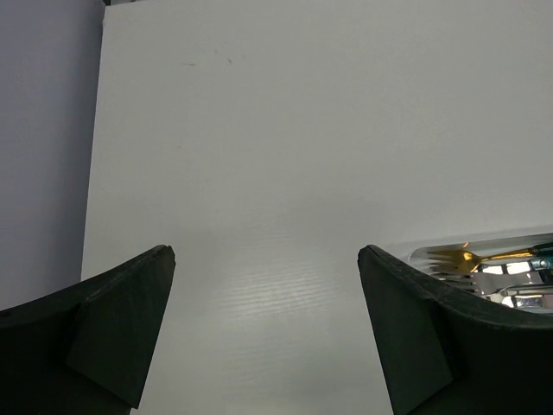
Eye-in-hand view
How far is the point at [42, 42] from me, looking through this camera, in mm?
Approx. 397mm
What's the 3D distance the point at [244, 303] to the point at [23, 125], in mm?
Approx. 300mm
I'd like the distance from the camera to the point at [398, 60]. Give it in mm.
Approx. 417mm
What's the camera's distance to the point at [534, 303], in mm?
Approx. 309mm
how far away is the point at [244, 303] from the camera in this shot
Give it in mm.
Approx. 345mm
